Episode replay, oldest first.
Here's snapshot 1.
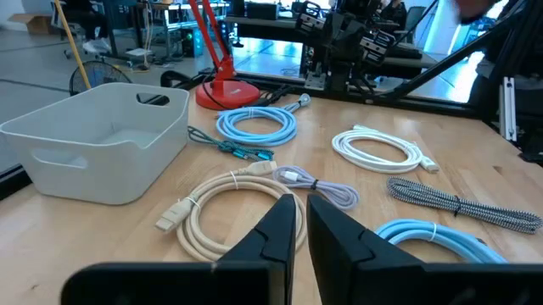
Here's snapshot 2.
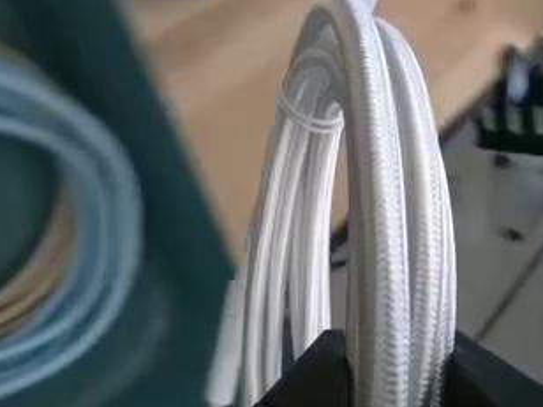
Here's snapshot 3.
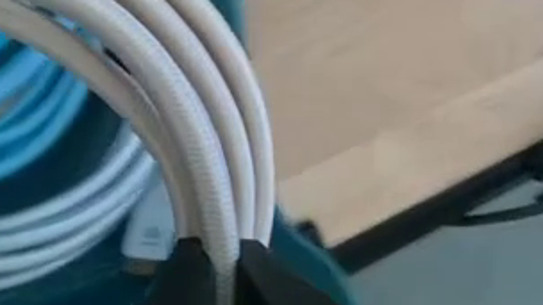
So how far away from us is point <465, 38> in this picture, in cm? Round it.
Maybe 31 centimetres.
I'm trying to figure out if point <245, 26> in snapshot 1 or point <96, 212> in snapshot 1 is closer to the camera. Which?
That would be point <96, 212> in snapshot 1.
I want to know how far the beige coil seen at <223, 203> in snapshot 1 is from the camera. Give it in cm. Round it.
It's 33 centimetres away.
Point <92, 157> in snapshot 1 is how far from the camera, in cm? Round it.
That's 28 centimetres.
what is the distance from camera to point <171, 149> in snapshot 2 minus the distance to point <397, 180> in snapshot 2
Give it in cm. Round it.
By about 19 centimetres.
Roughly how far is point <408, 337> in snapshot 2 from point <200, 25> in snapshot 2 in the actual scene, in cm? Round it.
About 30 centimetres, straight-line.
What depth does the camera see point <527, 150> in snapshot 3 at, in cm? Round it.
Looks like 34 centimetres.
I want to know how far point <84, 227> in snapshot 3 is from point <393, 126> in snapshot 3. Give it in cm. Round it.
17 centimetres
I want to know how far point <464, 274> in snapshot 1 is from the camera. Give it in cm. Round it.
It's about 3 centimetres away.
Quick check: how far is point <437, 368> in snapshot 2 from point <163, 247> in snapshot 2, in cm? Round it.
My estimate is 24 centimetres.
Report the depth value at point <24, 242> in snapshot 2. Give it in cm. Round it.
Roughly 29 centimetres from the viewpoint.
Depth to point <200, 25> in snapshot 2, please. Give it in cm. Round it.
Maybe 35 centimetres.
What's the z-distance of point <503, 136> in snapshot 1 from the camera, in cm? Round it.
About 59 centimetres.
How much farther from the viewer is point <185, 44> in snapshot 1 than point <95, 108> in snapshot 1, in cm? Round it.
Depth difference is 440 centimetres.
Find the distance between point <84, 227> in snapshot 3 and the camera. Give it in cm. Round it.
I'd estimate 19 centimetres.
